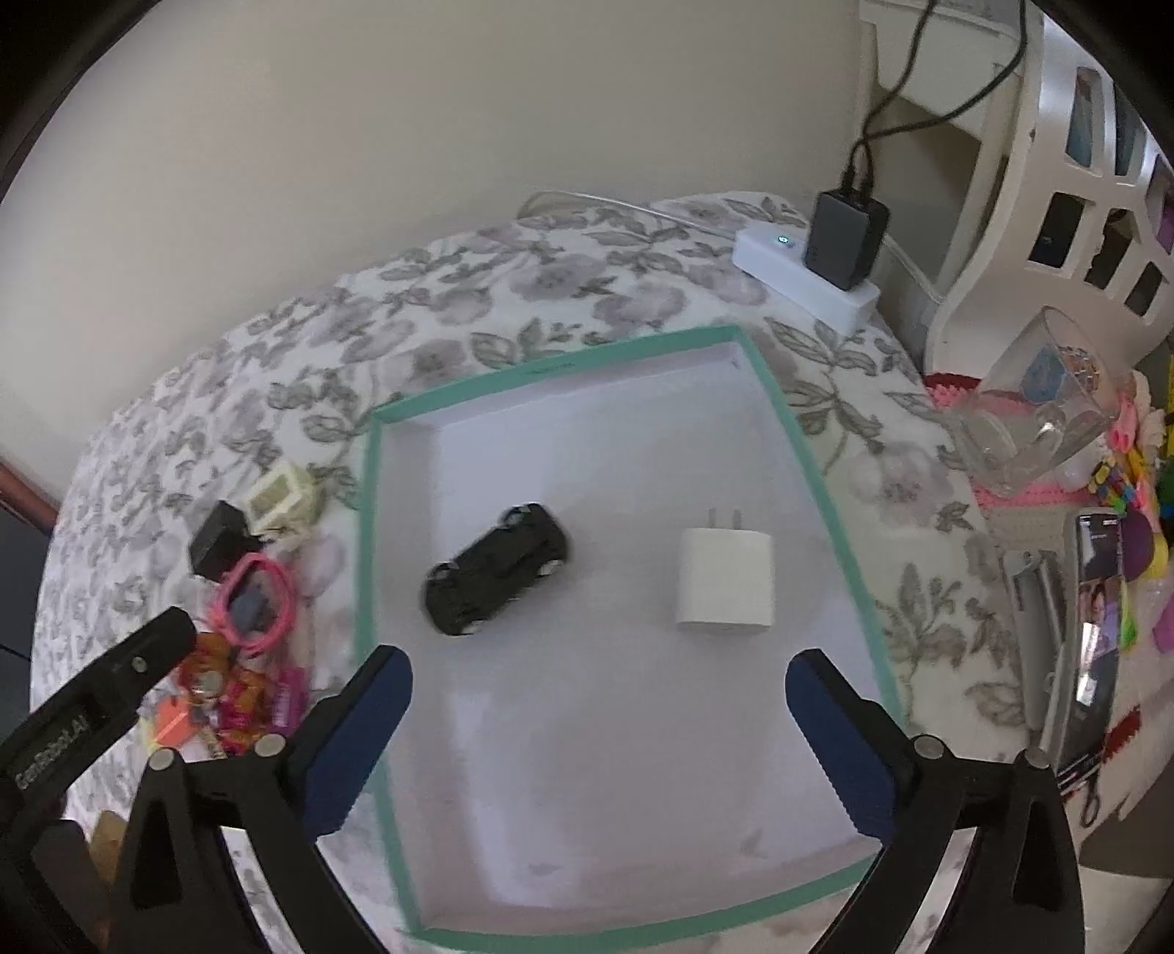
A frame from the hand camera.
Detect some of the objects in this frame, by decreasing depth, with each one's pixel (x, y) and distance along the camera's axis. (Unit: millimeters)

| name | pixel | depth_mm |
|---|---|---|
| white power adapter | [773, 255] | 278 |
| black cube | [224, 538] | 228 |
| black power adapter | [848, 227] | 211 |
| black toy car | [527, 545] | 201 |
| pink hair tie | [219, 616] | 194 |
| white power adapter | [726, 577] | 183 |
| white tray | [582, 770] | 180 |

